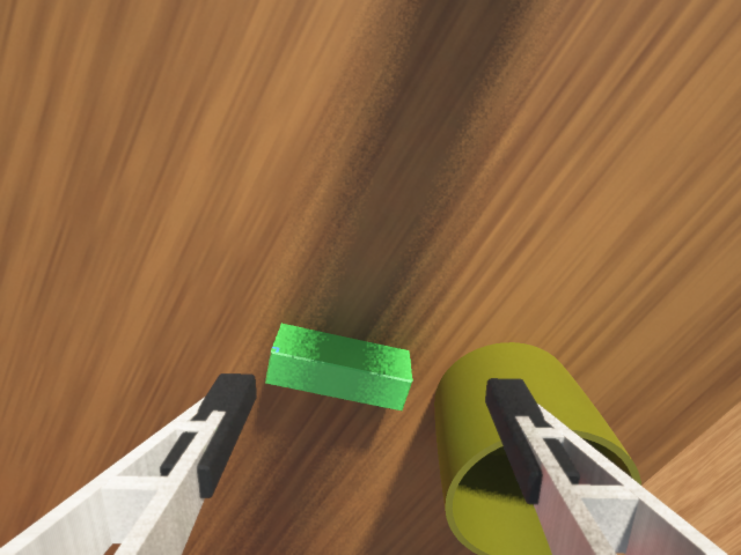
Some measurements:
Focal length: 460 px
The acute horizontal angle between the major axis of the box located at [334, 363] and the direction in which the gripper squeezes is 13°.
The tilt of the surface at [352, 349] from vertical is 0°.
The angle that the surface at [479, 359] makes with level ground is 85°.
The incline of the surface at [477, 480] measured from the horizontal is 87°.
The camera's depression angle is 66°.
